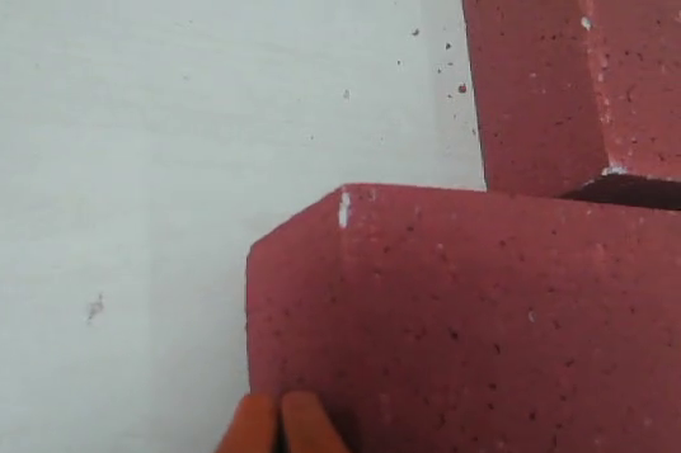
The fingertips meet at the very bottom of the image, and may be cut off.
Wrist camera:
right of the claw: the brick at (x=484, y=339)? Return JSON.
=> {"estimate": true}
